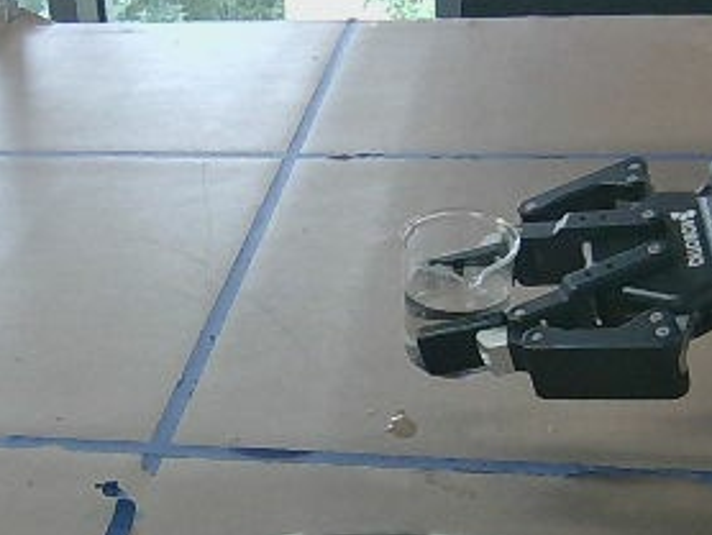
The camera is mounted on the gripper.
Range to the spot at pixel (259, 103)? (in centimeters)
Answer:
104.6
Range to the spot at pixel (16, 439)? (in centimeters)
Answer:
58.0
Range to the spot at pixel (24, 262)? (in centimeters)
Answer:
76.8
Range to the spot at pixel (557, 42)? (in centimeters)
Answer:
117.9
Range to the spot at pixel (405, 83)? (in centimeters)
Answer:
108.3
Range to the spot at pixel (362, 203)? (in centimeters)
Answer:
83.8
